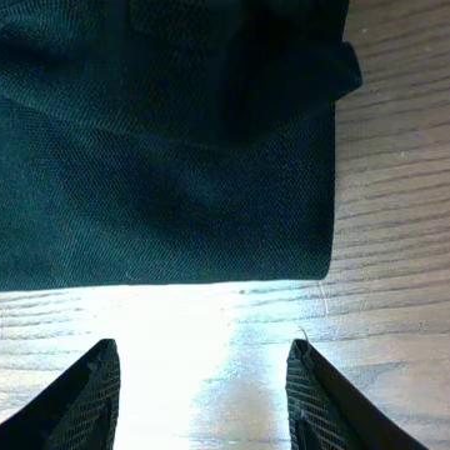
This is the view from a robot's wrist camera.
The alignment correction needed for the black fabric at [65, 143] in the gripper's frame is 4.1 centimetres left and 4.3 centimetres up.
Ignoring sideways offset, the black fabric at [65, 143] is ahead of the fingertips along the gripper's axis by 4.7 centimetres.
